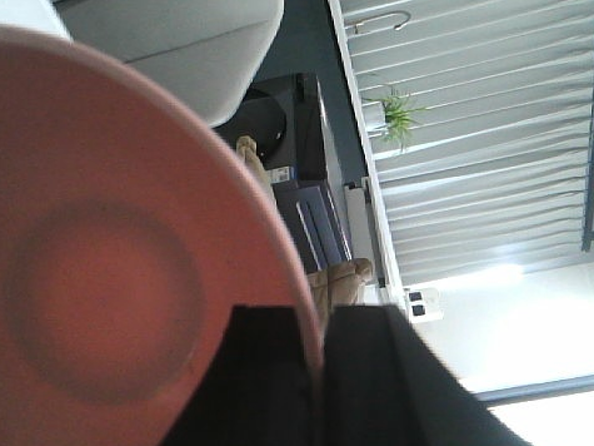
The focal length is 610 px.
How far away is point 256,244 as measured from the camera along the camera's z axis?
141 millimetres

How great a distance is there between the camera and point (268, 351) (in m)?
0.100

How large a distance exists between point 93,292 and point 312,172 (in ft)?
5.507

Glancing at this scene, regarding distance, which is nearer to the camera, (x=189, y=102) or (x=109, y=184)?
(x=109, y=184)

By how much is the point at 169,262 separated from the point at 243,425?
8.7cm

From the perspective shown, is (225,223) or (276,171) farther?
(276,171)

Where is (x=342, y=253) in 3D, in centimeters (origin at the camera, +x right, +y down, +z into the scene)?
(14.4, 9.7, 197.3)

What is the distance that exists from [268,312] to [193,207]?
4.7 cm

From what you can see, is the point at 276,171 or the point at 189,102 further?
the point at 276,171

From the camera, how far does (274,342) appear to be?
103mm

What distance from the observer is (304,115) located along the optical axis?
6.617 ft

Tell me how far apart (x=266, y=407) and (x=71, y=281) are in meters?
0.099

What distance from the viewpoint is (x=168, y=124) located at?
0.428 ft

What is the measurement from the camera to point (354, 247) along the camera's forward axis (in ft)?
7.155

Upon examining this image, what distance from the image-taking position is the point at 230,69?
102.8 cm

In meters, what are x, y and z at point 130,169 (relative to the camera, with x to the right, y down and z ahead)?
(-0.040, -0.013, 0.150)

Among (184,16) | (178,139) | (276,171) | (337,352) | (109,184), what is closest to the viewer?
(337,352)

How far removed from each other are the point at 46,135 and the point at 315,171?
170.5cm

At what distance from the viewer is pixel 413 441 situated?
82 mm

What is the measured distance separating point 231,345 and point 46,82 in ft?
0.230

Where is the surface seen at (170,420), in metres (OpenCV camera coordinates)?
(-0.033, 0.051, 0.167)

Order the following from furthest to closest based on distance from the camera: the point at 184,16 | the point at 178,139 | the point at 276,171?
the point at 276,171 > the point at 184,16 > the point at 178,139

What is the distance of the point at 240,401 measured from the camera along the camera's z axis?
8.9 centimetres
